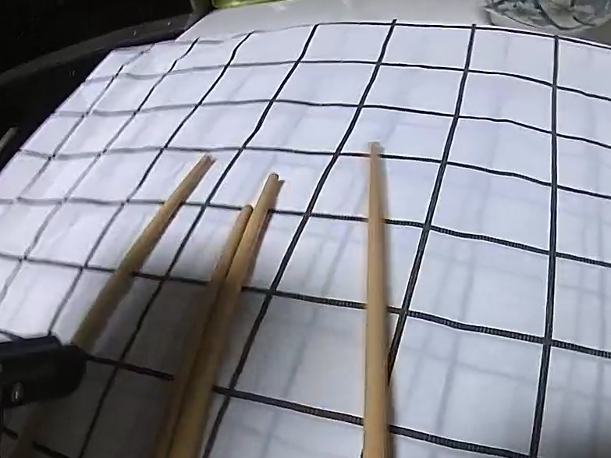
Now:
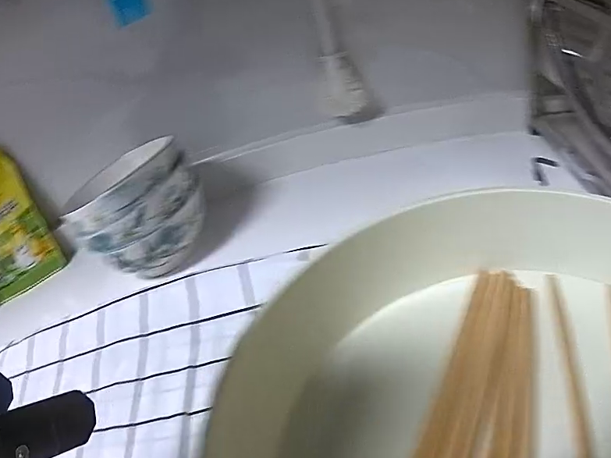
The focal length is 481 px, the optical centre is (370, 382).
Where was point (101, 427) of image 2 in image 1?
[482, 166]
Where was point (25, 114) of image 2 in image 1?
out of view
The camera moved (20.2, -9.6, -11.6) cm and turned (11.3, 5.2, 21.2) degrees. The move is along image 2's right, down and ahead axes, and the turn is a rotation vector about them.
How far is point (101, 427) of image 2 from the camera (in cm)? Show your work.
In image 1: (482, 166)
Lens distortion: too large to triangulate
Depth: about 31.9 cm
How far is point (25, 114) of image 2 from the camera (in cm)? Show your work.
In image 1: out of view, so can't triangulate
Depth: about 34.6 cm
